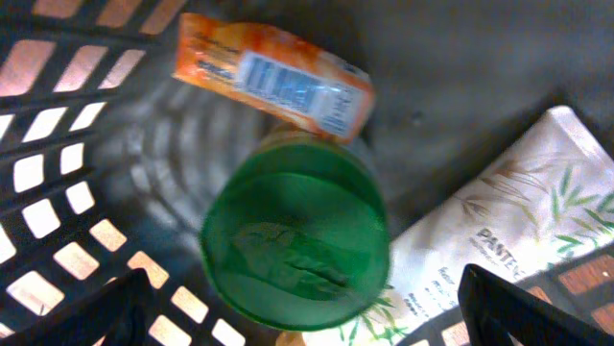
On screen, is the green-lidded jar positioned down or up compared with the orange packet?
Down.

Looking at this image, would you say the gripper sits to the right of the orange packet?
Yes.

